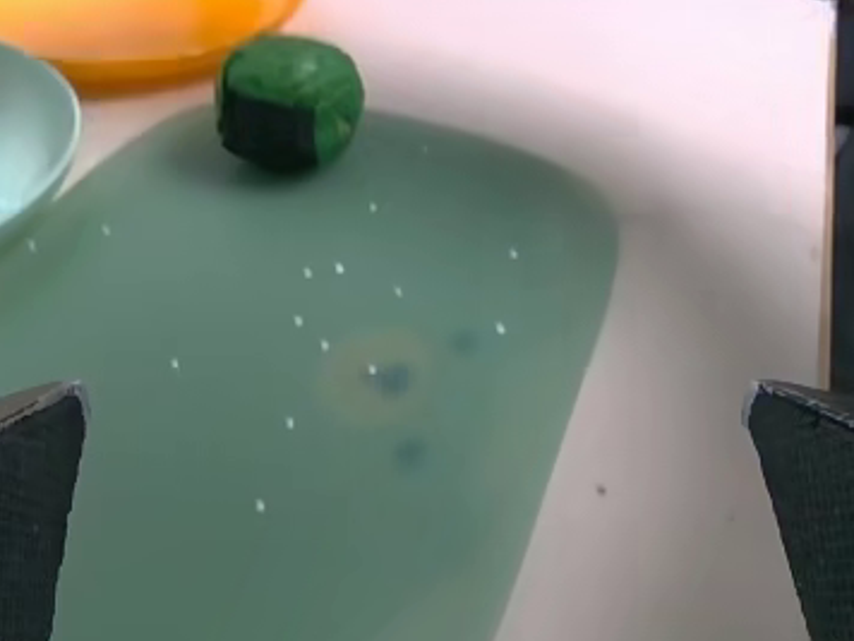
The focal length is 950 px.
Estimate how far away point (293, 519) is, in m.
0.256
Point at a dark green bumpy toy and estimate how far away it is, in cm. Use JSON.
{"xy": [291, 90], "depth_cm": 35.2}
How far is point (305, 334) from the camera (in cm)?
31.1
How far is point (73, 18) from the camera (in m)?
0.494
